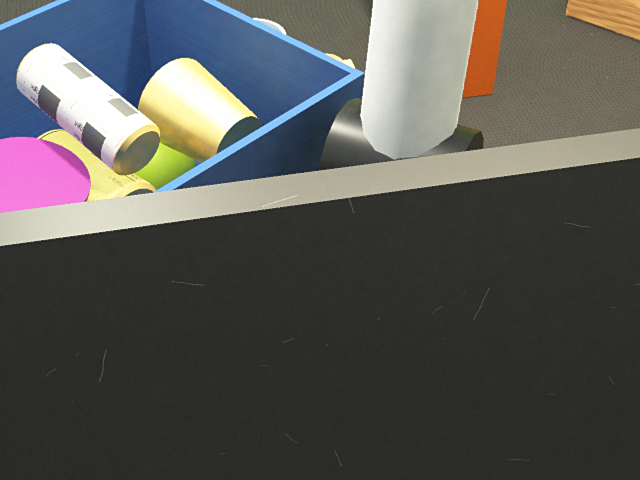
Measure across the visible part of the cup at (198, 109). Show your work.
Physical span ≈ 7.5 cm
Endpoints: (166, 145), (222, 85)
Span in pixels = √((222 − 166)² + (145 − 85)²) = 82 px
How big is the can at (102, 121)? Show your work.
Physical span ≈ 13.9 cm
Endpoints: (25, 58), (149, 160)
Span in pixels = √((149 − 25)² + (160 − 58)²) = 161 px
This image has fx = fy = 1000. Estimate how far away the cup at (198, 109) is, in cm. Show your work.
Distance from the camera = focal length × physical span / span in pixels = 1000 × 7.5 / 82 = 91.5 cm
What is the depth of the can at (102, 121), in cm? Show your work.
Distance from the camera = focal length × physical span / span in pixels = 1000 × 13.9 / 161 = 86.3 cm
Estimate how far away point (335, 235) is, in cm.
42.0
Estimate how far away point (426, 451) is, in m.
0.54
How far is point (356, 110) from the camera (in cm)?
80.5
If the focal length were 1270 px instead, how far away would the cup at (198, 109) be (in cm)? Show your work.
Distance from the camera = focal length × physical span / span in pixels = 1270 × 7.5 / 82 = 116.2 cm
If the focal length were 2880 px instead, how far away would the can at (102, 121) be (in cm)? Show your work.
Distance from the camera = focal length × physical span / span in pixels = 2880 × 13.9 / 161 = 248.6 cm
